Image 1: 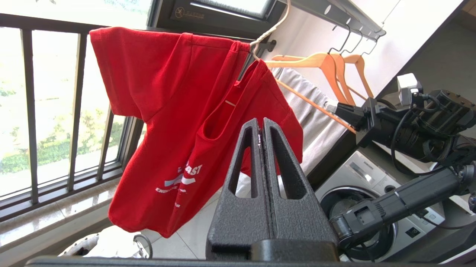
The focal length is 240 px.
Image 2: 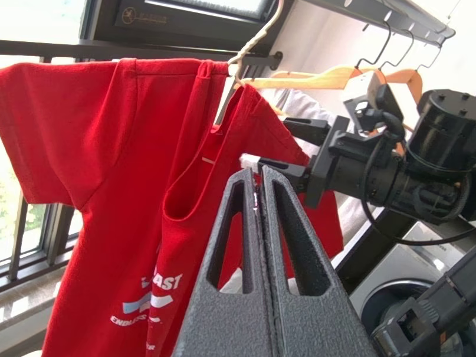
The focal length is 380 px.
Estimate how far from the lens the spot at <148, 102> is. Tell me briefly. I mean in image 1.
The depth at the spot at <148, 102> is 0.419 m.
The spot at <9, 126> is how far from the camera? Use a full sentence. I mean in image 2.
Seen from the camera, the spot at <9, 126> lies at a depth of 0.392 m.
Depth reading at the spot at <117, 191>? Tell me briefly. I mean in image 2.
The spot at <117, 191> is at a depth of 0.445 m.
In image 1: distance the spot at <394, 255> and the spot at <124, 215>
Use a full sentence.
The distance separating the spot at <394, 255> and the spot at <124, 215> is roughly 1.494 m.
